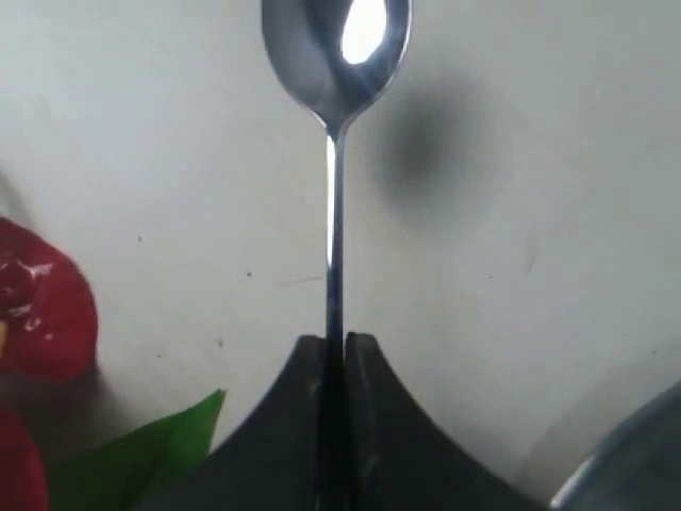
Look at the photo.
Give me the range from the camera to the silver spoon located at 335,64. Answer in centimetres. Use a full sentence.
The depth of the silver spoon located at 335,64 is 11.0 centimetres.
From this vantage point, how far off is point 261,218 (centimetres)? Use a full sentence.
The range from the camera to point 261,218 is 17.7 centimetres.
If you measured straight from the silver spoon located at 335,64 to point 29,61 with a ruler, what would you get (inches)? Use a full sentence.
The 3D distance between the silver spoon located at 335,64 and point 29,61 comes to 5.0 inches.
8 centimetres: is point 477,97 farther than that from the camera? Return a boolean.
true
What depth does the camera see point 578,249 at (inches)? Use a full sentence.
Measured from the camera, point 578,249 is 7.2 inches away.
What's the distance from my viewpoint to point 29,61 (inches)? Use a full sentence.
Measured from the camera, point 29,61 is 7.0 inches away.
